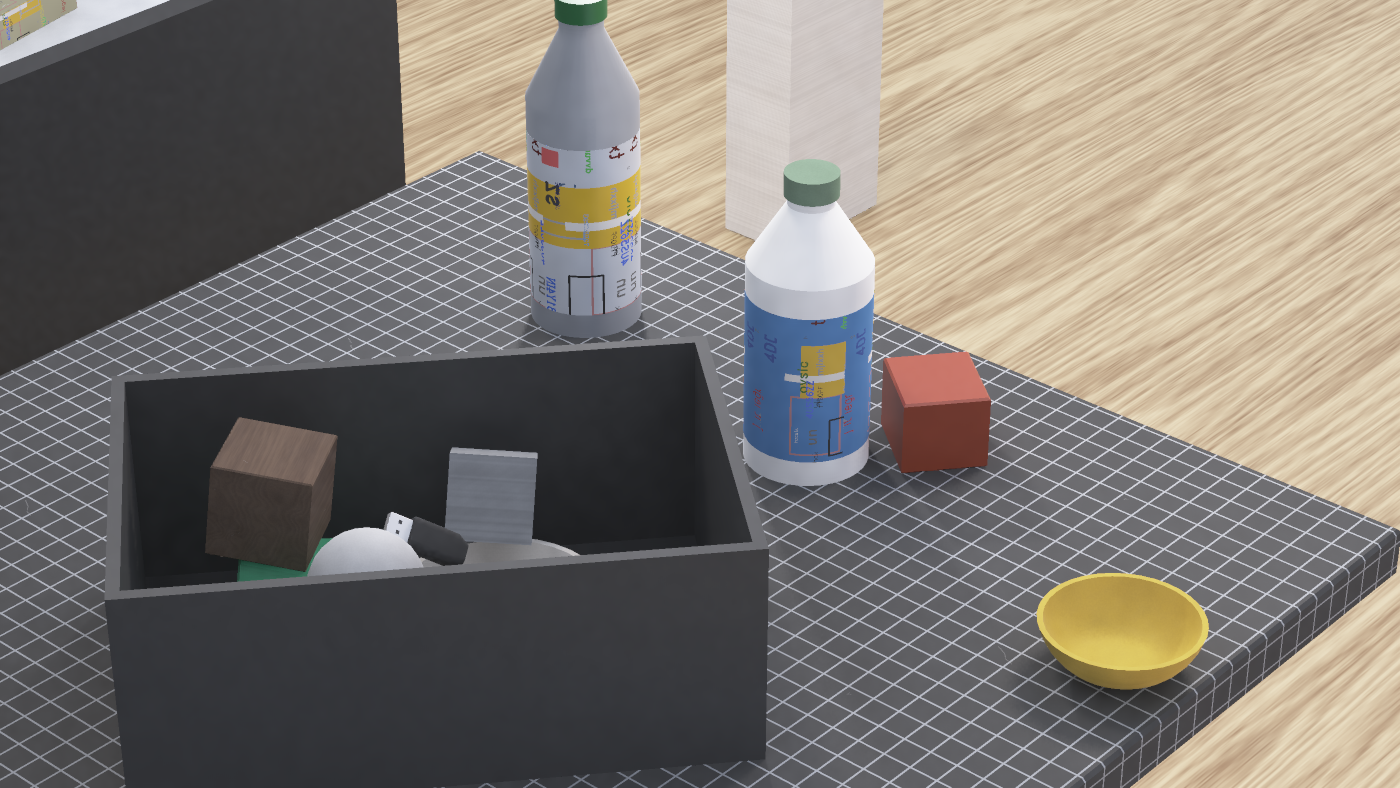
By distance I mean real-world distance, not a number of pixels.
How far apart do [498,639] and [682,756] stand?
0.374 feet

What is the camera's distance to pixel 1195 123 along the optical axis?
12.330ft

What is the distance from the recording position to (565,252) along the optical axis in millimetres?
1831

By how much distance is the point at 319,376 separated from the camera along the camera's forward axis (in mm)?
1590

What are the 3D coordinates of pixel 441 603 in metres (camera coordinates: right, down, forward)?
(-0.117, 0.095, 1.437)

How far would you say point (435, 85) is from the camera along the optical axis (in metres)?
3.844

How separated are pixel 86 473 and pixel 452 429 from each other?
238 mm

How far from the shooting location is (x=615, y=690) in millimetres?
1475

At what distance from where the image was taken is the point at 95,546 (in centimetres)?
166.6

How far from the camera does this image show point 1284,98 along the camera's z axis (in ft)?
12.528

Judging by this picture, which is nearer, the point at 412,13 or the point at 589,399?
the point at 589,399

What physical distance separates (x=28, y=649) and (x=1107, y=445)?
23.47 inches

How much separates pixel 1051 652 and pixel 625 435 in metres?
0.249

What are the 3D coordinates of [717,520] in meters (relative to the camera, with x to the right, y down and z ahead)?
(0.009, 0.063, 1.572)

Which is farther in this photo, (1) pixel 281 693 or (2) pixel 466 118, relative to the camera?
(2) pixel 466 118

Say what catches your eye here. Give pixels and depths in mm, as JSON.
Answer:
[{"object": "plug", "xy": [428, 539], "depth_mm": 1510}, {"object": "bottle", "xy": [583, 180], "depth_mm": 1806}]

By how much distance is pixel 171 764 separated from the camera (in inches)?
57.50

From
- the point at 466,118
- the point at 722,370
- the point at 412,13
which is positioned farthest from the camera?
the point at 412,13
